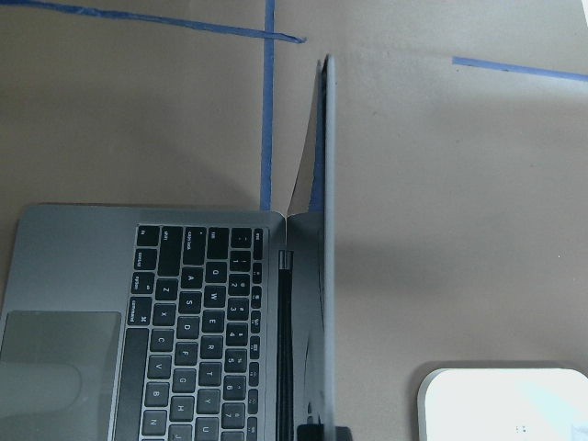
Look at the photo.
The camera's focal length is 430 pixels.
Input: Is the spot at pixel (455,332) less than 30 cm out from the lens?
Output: Nope.
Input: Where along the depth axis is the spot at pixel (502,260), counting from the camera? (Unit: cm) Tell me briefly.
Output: From the lens, the spot at pixel (502,260) is about 41.3 cm away.
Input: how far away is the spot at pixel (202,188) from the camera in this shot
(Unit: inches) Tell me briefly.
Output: The spot at pixel (202,188) appears at a camera distance of 14.8 in.
